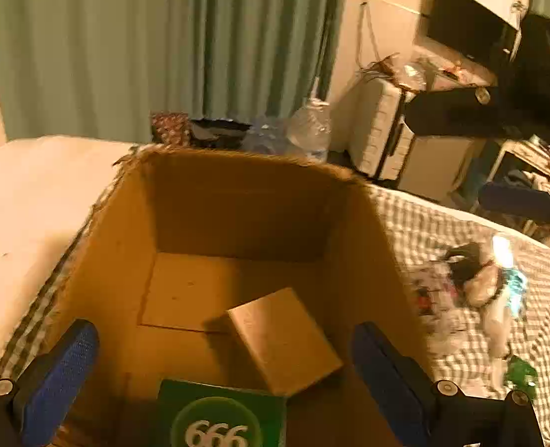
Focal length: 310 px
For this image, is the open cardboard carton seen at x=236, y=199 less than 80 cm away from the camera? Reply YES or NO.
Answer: YES
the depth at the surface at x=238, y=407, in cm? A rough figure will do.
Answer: 18 cm
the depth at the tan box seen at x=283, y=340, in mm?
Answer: 272 mm
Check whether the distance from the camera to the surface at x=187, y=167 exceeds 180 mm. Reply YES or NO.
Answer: YES
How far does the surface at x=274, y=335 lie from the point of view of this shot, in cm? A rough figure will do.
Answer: 27 cm
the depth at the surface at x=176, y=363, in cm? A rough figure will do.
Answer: 26 cm
